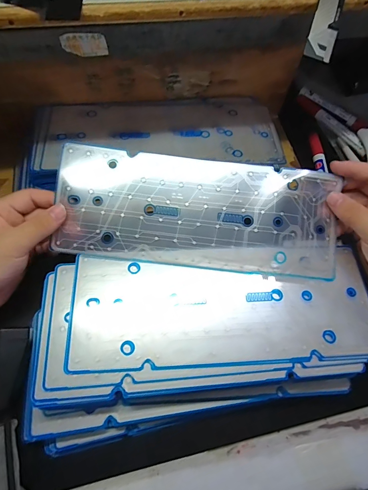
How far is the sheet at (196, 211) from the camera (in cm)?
29.3
